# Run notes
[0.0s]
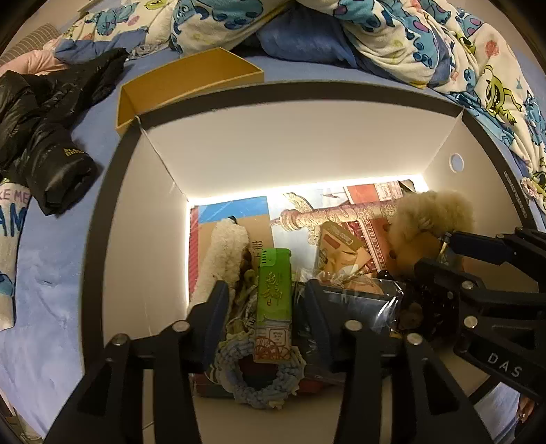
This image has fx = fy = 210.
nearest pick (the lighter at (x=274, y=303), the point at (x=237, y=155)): The lighter at (x=274, y=303)
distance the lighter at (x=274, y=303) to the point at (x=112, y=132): 416 millimetres
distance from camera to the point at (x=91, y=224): 77 millimetres
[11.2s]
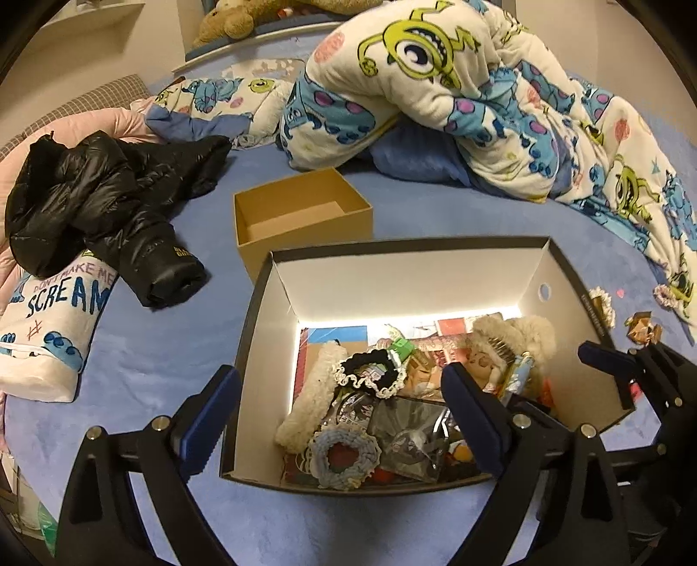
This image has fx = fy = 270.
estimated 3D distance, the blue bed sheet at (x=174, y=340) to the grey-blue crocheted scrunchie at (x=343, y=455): 282 millimetres
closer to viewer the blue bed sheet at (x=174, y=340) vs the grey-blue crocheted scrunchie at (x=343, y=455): The grey-blue crocheted scrunchie
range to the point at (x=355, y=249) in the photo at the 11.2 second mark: 249 millimetres
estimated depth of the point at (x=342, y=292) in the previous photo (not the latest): 127 millimetres
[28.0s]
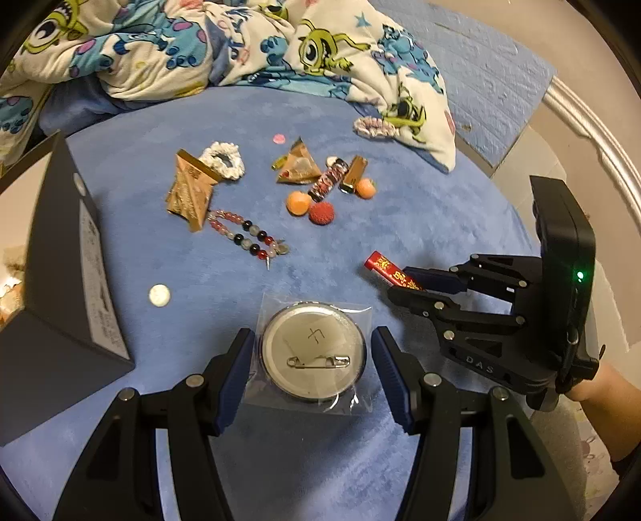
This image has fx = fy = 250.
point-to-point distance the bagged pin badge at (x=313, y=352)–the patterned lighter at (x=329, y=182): 214 millimetres
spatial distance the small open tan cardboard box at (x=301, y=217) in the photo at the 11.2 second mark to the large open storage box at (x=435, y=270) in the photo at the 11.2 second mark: 313 millimetres
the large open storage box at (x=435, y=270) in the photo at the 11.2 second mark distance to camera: 263 millimetres
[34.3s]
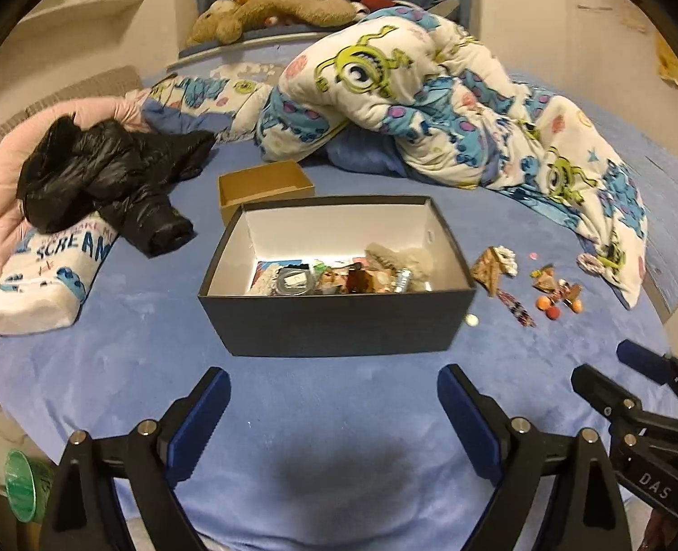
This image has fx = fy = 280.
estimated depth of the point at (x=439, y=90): 595 millimetres
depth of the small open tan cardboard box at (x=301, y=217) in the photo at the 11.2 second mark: 494 millimetres
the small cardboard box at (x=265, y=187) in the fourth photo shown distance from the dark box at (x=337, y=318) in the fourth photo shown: 498 millimetres
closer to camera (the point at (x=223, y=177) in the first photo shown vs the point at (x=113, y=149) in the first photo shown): The point at (x=223, y=177) in the first photo shown
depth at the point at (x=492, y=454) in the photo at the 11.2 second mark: 62 millimetres
